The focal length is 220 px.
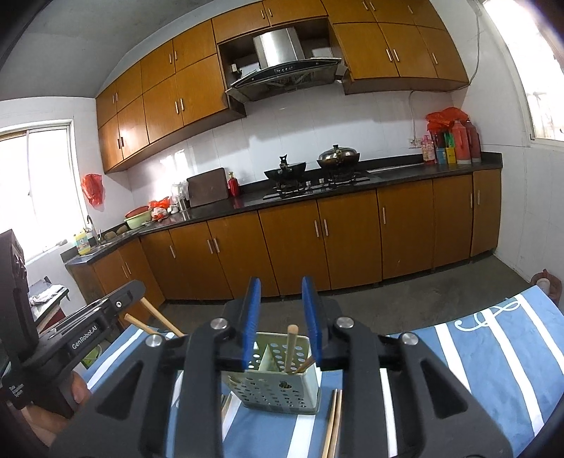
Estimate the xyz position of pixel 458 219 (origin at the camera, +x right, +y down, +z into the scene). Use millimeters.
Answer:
(1258, -74, 1159)

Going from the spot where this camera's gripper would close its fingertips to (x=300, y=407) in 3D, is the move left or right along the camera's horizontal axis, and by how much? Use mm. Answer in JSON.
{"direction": "right", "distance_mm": 27}

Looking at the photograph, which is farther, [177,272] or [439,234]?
[177,272]

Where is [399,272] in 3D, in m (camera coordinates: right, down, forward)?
(0.850, 0.305, 1.368)

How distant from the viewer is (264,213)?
1374mm

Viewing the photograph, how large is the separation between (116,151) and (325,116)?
2044mm

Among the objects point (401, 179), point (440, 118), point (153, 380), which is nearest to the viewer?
point (153, 380)

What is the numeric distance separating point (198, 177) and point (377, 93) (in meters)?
1.80

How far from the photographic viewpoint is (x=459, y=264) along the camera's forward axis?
131.0 cm

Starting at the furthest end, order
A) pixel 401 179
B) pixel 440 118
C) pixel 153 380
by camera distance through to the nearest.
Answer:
pixel 440 118 > pixel 401 179 > pixel 153 380

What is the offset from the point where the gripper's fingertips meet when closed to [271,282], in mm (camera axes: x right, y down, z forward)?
(-70, 346, 1412)

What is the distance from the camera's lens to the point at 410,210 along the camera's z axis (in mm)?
1215

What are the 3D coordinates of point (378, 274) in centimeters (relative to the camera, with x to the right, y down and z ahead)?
(68.7, 32.0, 139.8)

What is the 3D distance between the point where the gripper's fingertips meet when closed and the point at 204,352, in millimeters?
73

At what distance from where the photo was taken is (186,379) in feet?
0.16

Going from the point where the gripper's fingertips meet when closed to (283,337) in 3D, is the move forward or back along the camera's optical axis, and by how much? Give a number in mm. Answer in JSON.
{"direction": "forward", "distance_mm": 128}

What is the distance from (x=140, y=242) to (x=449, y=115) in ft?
9.58

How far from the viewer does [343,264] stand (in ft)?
4.62

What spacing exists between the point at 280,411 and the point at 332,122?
1.87m

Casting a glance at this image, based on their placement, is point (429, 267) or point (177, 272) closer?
point (429, 267)

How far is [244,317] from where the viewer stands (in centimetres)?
8.5

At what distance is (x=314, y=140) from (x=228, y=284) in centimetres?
136.9

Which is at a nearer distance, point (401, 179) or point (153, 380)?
point (153, 380)

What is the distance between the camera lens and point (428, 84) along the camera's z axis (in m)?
1.17

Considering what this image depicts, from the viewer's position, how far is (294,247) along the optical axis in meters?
1.42

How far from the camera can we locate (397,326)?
3.392 ft

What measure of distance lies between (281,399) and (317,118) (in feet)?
6.09
